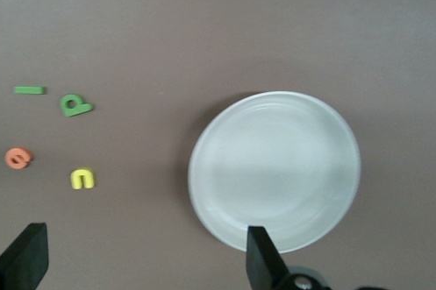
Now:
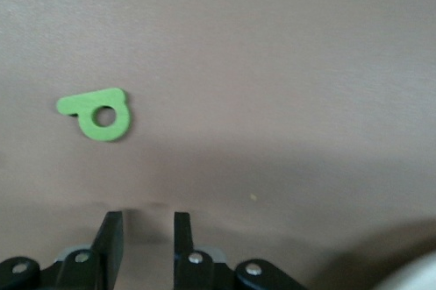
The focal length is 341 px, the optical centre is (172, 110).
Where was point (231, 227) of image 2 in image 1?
[152, 107]
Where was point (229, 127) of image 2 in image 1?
[145, 64]
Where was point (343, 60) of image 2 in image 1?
[191, 27]
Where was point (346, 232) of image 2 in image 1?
[202, 103]
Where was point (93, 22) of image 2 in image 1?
[79, 26]
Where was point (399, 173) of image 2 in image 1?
[223, 74]
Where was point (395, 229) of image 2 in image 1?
[224, 99]
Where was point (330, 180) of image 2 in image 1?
[192, 81]
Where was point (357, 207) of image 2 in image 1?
[206, 91]
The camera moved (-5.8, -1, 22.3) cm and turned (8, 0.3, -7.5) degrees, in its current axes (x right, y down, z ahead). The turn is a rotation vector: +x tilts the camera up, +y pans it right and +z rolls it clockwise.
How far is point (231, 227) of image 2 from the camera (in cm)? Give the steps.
Same point in image 1: (152, 107)
Lens distortion: small
With the camera's turn undone = (152, 107) rotated by (-8, -0.3, 7.5) degrees = (147, 152)
Disparity in x = 147 - 231 = -84 px
Pixels from centre = 147 - 172 = -25 px
Depth = (focal length * move right - pixels from centre * move ahead) / disparity = (341 * (-5.8) - (-25) * 22.3) / (-84) = (-1977.8 - (-557.5)) / (-84) = -1420.3 / (-84) = 16.9 cm
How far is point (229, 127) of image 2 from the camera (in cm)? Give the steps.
Same point in image 1: (145, 64)
Lens distortion: small
With the camera's turn undone = (145, 64) rotated by (-8, -0.3, 7.5) degrees = (147, 109)
Disparity in x = 147 - 229 = -82 px
Pixels from centre = 147 - 172 = -25 px
Depth = (focal length * move right - pixels from centre * move ahead) / disparity = (341 * (-5.8) - (-25) * 22.3) / (-82) = (-1977.8 - (-557.5)) / (-82) = -1420.3 / (-82) = 17.3 cm
